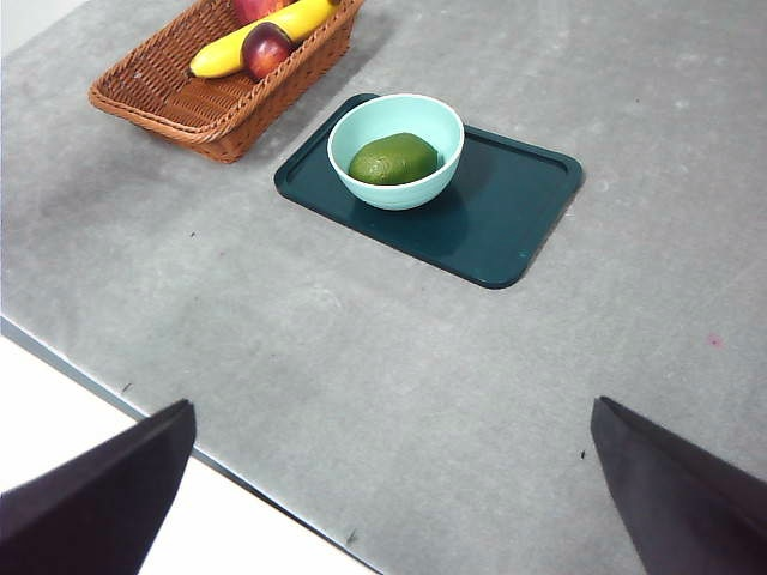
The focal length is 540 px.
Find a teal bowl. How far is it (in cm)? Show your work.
Location: (361, 121)
Opposite edges: (340, 180), (460, 120)
Size in pixels = √((460 - 340)² + (180 - 120)²) = 134 px
Physical size ≈ 11.9 cm
Depth = focal length · physical size / size in pixels = 540 · 11.9 / 134 = 48.0 cm
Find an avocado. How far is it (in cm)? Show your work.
Location: (393, 159)
Opposite edges: (350, 166), (437, 153)
Size in pixels = √((437 - 350)² + (166 - 153)²) = 88 px
Physical size ≈ 7.9 cm
Depth = focal length · physical size / size in pixels = 540 · 7.9 / 88 = 48.5 cm
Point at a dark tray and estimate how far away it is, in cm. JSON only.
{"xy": [515, 197], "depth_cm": 49.3}
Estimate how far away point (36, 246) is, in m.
0.536
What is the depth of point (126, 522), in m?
0.097
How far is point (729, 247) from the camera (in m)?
0.438
